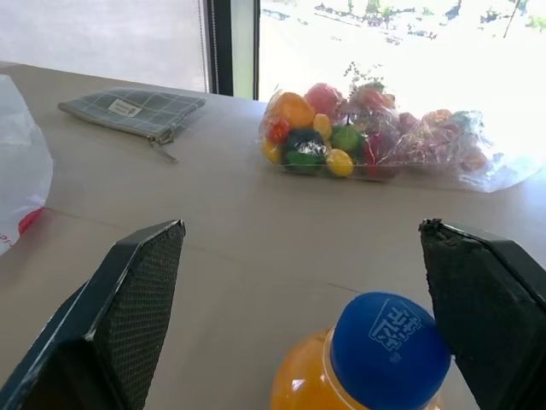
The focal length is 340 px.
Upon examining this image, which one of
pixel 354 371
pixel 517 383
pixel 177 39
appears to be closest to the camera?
pixel 517 383

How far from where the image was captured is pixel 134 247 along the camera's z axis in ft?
0.241

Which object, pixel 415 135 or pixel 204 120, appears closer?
pixel 415 135

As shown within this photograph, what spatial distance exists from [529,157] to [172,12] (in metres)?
0.773

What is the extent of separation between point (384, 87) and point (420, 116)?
0.062 meters

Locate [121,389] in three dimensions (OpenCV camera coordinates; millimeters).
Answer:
(-27, 34, 61)

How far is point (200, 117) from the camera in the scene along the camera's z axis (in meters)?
0.557

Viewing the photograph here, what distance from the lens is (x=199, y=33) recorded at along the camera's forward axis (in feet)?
2.604

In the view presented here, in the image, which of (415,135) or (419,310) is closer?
(419,310)

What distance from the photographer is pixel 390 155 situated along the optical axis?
385mm

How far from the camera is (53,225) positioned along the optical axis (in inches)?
13.06

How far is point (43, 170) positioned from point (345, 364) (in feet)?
1.103

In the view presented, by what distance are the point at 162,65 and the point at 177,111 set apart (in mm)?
416

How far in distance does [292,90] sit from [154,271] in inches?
17.11

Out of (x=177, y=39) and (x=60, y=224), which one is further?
(x=177, y=39)

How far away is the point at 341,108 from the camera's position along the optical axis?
16.76 inches

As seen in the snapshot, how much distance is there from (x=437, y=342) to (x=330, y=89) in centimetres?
41.4

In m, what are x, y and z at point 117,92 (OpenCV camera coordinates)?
(-0.252, -0.187, 0.556)

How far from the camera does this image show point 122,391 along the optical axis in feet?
0.201

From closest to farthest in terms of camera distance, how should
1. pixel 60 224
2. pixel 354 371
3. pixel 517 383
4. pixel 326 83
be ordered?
pixel 517 383
pixel 354 371
pixel 60 224
pixel 326 83

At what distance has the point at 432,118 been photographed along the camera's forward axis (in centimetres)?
39.7

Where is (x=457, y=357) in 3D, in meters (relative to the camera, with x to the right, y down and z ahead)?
(0.045, 0.036, 0.079)

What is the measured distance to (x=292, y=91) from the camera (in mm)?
469
